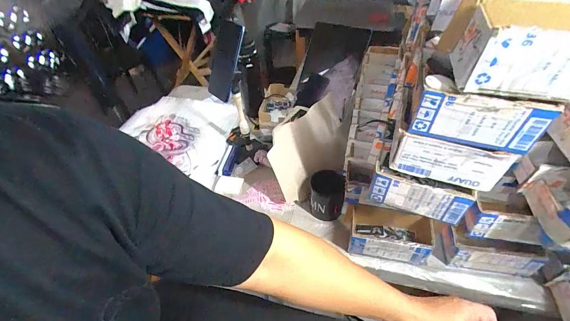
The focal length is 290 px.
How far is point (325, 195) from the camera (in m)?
0.628
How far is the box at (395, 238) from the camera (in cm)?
60.0
